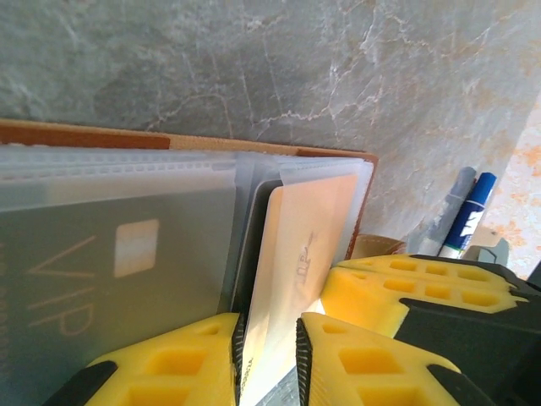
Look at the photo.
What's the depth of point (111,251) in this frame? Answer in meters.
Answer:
0.06 meters.
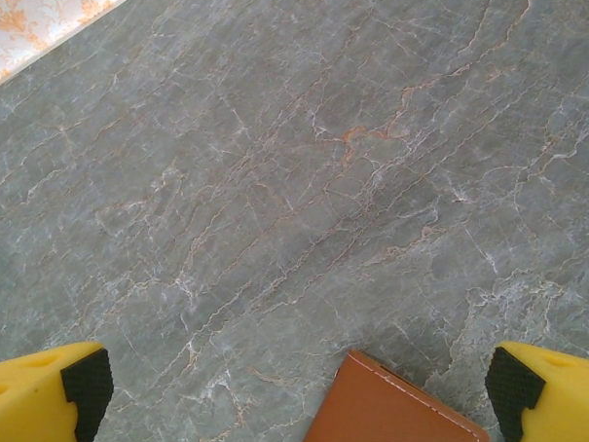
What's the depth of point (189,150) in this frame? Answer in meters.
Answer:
0.30 meters.
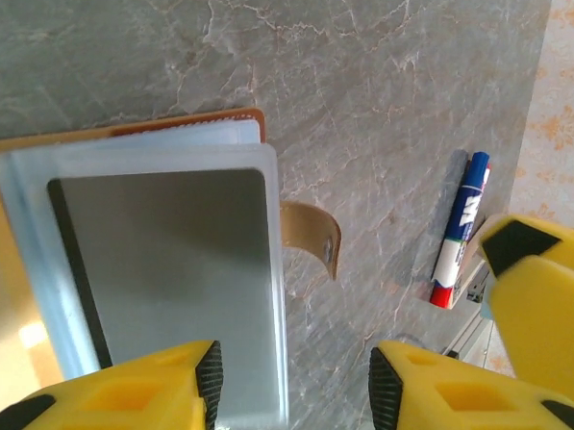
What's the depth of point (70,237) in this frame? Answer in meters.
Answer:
0.10 meters.
